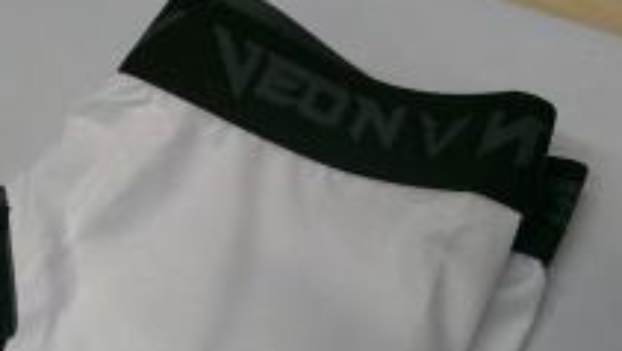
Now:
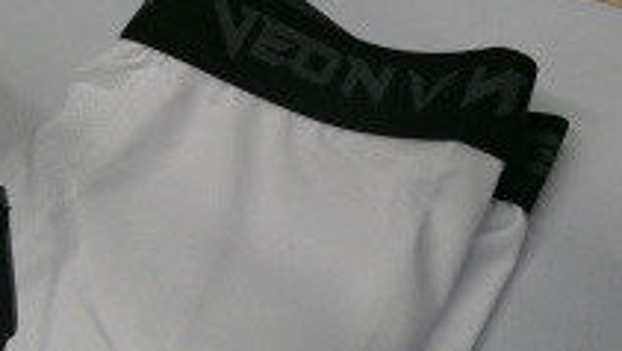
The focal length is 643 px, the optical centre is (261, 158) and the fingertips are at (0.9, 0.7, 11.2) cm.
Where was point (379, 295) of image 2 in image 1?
out of view
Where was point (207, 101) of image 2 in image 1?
[211, 142]
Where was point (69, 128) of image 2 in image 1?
[66, 166]
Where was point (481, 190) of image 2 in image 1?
[499, 244]
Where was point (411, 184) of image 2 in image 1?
[425, 237]
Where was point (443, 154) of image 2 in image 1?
[458, 206]
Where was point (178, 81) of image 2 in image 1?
[180, 120]
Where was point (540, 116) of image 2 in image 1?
[558, 160]
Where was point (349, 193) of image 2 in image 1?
[359, 242]
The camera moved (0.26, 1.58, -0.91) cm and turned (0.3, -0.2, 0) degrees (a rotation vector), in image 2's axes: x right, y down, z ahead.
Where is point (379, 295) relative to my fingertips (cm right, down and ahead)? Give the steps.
Same point in image 1: out of view, so can't triangulate
Depth by eye ≈ 18.9 cm
Right of the camera = (x − centre x) × depth / focal length = (379 − 261) × 18.9 / 643 = 3.5 cm
Down from the camera = (y − centre y) × depth / focal length = (295 − 158) × 18.9 / 643 = 4.0 cm
Offset = (right, down, depth) − fingertips = (3.5, 4.0, 18.9) − (0.9, 0.7, 11.2) = (2.6, 3.3, 7.7) cm
Would closing now pinch that exact spot? no
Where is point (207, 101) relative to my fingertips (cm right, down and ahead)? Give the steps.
Same point in image 1: (211, 142)
Lens distortion: small
With the camera's turn undone = (211, 142) rotated by (-0.3, 0.2, 0) degrees = (213, 145)
Disparity in y = 145 − 101 = 44 px
Pixels from centre = 145 − 158 = -13 px
Depth = (focal length × move down − pixels from centre × move ahead) / disparity = (643 × 1.58 − (-13) × (-0.91)) / 44 = (1015.94 − 11.83) / 44 = 1004.11 / 44 = 22.8 cm
Right of the camera = (x − centre x) × depth / focal length = (207 − 261) × 22.8 / 643 = -1.9 cm
Down from the camera = (y − centre y) × depth / focal length = (101 − 158) × 22.8 / 643 = -2.0 cm
Offset = (right, down, depth) − fingertips = (-1.9, -2.0, 22.8) − (0.9, 0.7, 11.2) = (-2.8, -2.7, 11.6) cm
Would closing now pinch that exact spot? no
